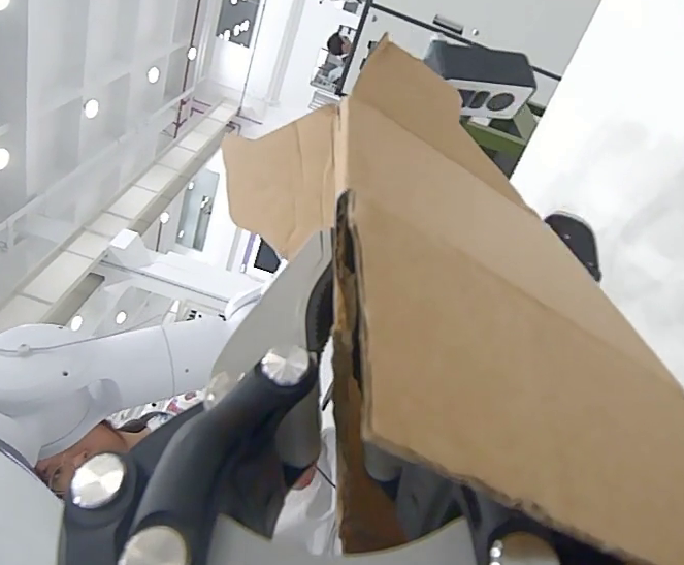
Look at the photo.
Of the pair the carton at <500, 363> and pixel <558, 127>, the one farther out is pixel <558, 127>.
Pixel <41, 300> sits five hundred five centimetres from the camera.
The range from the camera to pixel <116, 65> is five hundred thirty-seven centimetres.
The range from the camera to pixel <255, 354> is nine centimetres.
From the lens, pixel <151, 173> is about six hundred twenty-six centimetres away.
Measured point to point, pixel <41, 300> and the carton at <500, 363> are five hundred eighty-four centimetres apart.
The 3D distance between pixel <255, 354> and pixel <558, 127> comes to fifty-four centimetres.
